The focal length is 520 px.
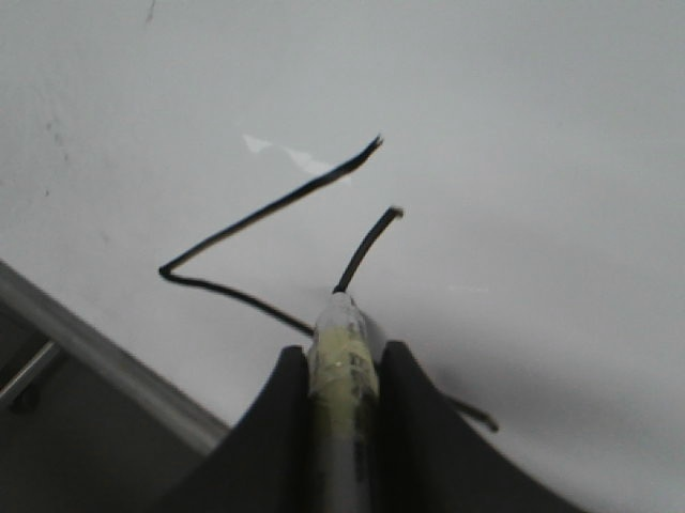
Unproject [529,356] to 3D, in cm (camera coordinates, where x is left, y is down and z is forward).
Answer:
(-5.2, 3.2, 15.1)

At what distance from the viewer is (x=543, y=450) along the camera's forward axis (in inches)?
5.99

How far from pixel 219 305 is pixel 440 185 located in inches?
3.95

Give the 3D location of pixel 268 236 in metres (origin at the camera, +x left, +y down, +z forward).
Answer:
(0.029, -0.003, 0.190)

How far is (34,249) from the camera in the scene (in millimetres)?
258

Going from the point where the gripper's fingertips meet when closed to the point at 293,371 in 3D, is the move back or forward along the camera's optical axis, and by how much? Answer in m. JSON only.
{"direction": "back", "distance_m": 0.017}

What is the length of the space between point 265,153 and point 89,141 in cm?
9.4

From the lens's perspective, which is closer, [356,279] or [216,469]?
[216,469]

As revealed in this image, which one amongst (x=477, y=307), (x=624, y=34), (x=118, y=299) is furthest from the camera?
(x=118, y=299)

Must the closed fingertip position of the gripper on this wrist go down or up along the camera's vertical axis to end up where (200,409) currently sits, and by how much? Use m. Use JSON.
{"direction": "down", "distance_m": 0.036}

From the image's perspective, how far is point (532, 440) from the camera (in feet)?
0.503

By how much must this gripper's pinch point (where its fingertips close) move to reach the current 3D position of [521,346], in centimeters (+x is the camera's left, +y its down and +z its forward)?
(-5.0, -0.3, 3.4)

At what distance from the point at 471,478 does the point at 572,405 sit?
9.3cm

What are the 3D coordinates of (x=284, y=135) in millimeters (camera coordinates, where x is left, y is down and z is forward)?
(22, -38, 181)

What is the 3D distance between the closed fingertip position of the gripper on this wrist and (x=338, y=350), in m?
0.014

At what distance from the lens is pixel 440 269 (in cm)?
16.0

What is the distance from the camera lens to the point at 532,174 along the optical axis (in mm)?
144

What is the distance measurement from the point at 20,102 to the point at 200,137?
0.113 metres

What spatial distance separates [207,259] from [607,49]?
0.494 ft

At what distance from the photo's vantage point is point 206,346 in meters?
0.211

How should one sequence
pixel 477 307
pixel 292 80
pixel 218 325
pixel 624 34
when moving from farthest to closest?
pixel 218 325, pixel 292 80, pixel 477 307, pixel 624 34

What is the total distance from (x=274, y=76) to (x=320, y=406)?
125 millimetres

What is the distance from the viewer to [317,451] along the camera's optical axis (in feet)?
0.283

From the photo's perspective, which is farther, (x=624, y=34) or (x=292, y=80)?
(x=292, y=80)

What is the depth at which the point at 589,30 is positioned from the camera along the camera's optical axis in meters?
0.134

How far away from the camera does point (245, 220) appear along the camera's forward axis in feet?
0.636

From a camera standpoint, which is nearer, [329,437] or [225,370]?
[329,437]
